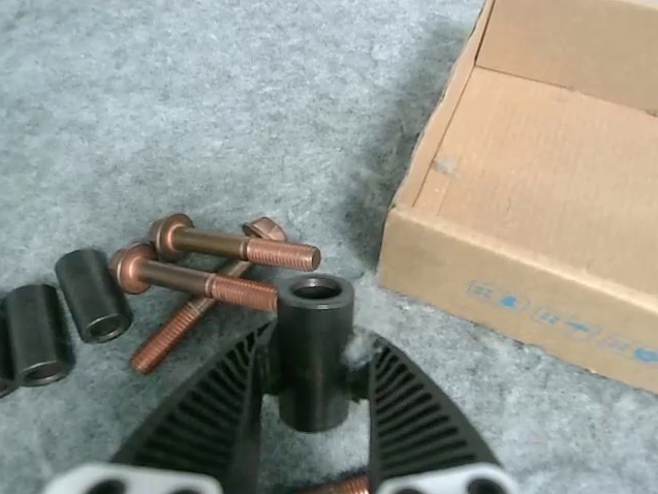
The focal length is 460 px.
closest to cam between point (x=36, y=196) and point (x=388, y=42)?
Point (x=36, y=196), by the look of it.
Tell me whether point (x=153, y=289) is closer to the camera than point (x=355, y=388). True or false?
false
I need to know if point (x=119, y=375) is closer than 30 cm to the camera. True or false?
true
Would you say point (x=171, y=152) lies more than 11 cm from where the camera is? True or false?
true
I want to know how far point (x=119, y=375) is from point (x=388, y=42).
They're about 22 cm apart.
